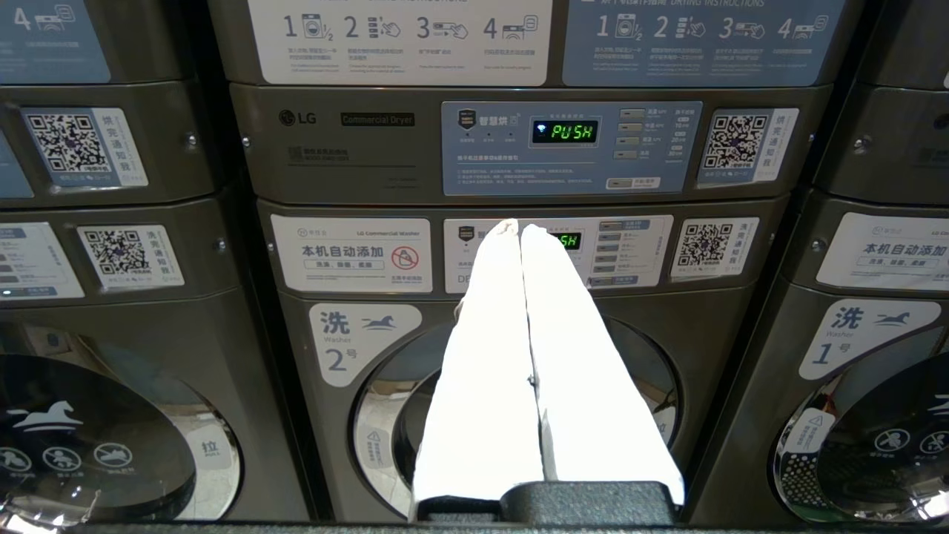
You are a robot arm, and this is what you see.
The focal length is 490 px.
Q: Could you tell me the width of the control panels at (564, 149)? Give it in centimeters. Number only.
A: 10.3
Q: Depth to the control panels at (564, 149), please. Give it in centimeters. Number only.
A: 53.5
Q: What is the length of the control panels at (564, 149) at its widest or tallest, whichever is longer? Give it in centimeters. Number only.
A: 28.3
